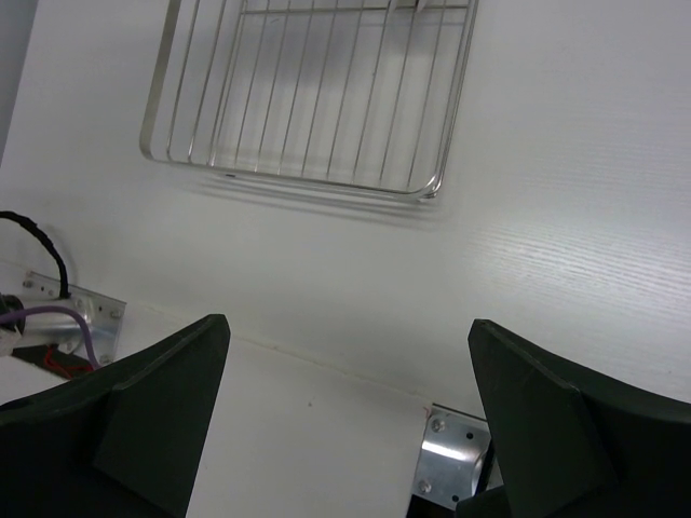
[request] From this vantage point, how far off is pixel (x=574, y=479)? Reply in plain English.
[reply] Roughly 79 millimeters from the viewpoint.
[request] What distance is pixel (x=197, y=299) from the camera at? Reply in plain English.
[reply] The camera is 523 millimeters from pixel (x=197, y=299).
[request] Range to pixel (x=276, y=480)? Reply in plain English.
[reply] It's 461 millimeters away.
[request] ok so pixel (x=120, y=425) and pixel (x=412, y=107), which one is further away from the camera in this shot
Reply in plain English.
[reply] Pixel (x=412, y=107) is farther.
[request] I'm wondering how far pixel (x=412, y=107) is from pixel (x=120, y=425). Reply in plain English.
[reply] Looks like 429 millimeters.
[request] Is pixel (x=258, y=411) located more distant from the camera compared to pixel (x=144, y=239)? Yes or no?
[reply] no
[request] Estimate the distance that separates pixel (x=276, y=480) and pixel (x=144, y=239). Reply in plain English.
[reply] I'd say 348 millimeters.
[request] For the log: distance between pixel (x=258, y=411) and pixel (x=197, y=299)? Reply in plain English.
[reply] About 157 millimeters.
